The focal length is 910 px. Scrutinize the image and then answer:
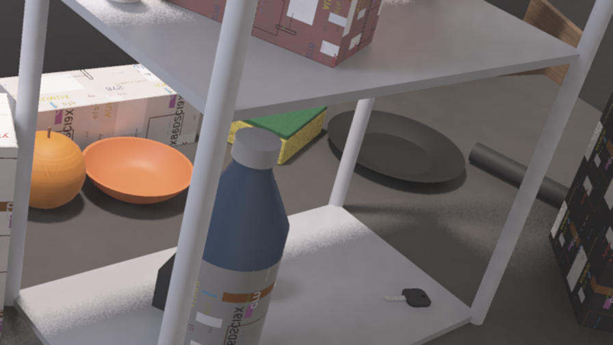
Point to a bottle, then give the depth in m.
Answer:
[241,246], 0.564 m

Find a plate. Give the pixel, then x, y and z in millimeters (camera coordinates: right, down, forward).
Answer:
[401,147], at (110, -29, 1058)

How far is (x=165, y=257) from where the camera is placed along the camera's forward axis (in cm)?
76.4

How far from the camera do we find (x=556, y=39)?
2.271 ft

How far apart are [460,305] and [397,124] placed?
340mm

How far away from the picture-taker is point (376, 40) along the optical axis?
597 mm

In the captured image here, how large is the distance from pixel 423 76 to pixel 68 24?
59.6 centimetres

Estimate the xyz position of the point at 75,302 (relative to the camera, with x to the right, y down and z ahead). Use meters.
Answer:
(-0.175, 0.099, 0.688)

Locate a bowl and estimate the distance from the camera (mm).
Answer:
(137, 169), 879 mm

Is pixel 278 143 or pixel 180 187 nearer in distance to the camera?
pixel 278 143

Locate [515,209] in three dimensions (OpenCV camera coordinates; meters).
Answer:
(0.171, 0.030, 0.742)

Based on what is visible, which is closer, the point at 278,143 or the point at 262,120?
the point at 278,143

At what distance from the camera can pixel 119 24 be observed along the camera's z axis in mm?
519

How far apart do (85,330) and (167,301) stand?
186 millimetres

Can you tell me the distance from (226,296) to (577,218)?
1.468ft

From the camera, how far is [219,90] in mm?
438

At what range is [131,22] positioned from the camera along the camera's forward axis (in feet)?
1.721

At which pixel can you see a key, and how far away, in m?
(412,298), 0.792 m

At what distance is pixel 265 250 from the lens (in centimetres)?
57.2

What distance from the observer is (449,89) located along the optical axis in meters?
1.263
